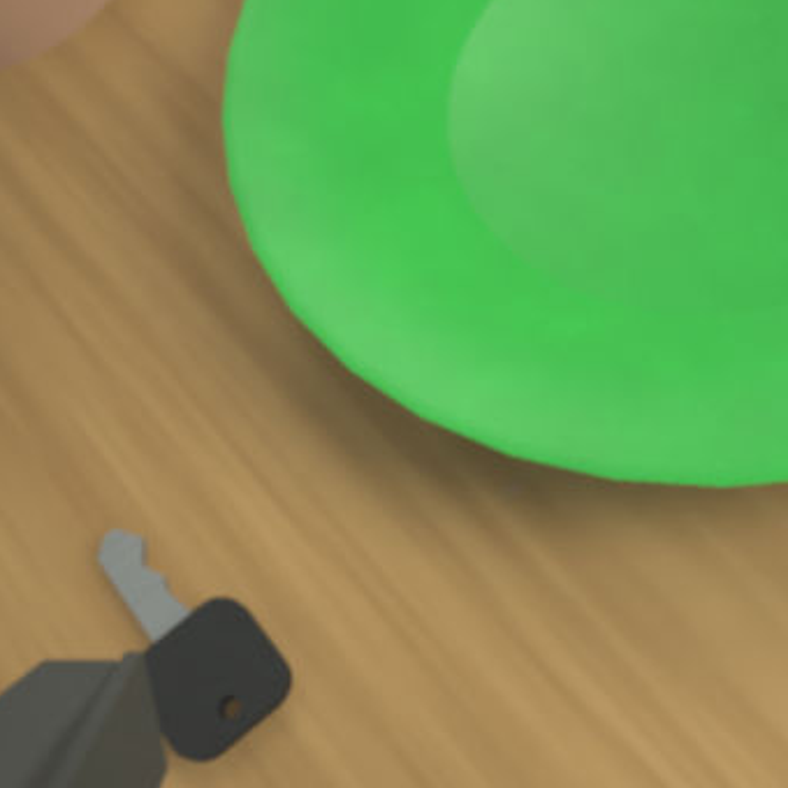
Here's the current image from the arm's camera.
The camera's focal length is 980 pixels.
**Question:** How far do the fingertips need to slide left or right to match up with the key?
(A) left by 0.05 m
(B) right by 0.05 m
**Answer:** A

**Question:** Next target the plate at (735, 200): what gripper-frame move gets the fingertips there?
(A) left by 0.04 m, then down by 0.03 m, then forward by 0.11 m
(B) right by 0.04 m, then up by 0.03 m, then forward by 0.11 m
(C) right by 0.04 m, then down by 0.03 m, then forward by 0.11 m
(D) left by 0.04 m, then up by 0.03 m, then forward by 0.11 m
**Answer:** B

